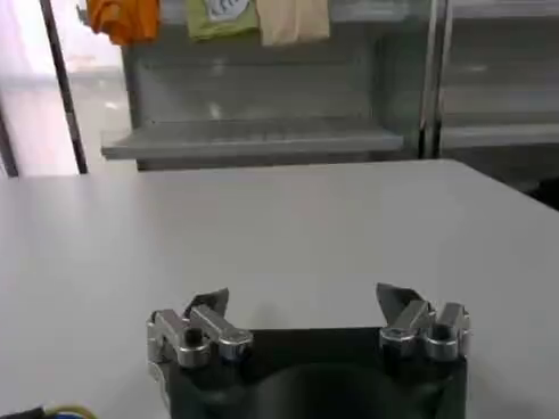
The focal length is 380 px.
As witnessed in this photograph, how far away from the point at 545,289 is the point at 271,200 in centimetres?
29.3

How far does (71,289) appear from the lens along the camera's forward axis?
293mm

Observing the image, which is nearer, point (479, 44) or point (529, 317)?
point (529, 317)

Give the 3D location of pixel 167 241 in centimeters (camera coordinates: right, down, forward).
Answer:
(-10.7, 3.1, 36.7)

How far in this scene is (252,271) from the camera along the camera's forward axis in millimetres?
308

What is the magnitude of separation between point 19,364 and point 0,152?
6.269 ft

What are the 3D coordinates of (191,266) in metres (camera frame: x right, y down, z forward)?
(-0.073, 0.048, 0.319)

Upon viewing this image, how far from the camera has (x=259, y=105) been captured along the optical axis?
145.2 cm

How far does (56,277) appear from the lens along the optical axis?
1.026ft

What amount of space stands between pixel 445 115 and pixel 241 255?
4.384ft

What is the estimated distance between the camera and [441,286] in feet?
0.89

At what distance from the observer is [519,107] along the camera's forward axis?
1.46 meters

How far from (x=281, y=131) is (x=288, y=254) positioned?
968 mm

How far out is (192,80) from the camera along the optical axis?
4.647 ft

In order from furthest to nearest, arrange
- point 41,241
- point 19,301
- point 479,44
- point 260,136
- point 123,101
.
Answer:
point 123,101, point 479,44, point 260,136, point 41,241, point 19,301

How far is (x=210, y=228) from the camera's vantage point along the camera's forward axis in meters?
0.39

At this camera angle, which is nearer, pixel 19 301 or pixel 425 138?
pixel 19 301

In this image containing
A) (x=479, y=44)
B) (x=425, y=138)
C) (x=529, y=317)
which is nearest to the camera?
(x=529, y=317)

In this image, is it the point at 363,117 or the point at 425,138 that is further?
the point at 363,117

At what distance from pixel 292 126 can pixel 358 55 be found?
38.5 centimetres

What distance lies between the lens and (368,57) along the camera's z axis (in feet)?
4.56

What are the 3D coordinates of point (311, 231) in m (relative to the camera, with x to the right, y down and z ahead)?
(0.032, 0.022, 0.374)

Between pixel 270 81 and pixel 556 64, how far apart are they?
1097 millimetres
